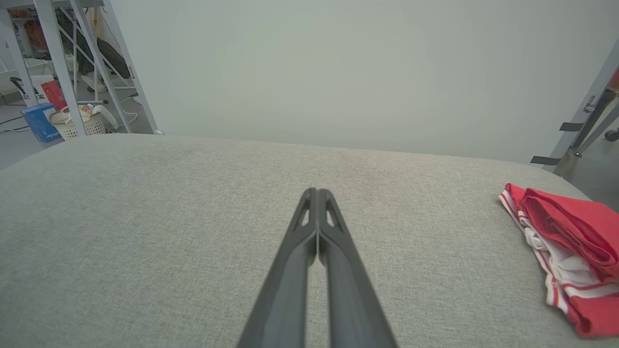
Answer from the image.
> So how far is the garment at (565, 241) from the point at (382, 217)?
approximately 17.5 cm
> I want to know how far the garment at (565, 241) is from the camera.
approximately 22.1 cm
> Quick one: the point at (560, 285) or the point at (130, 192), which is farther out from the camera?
the point at (130, 192)
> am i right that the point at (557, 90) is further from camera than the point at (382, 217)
yes
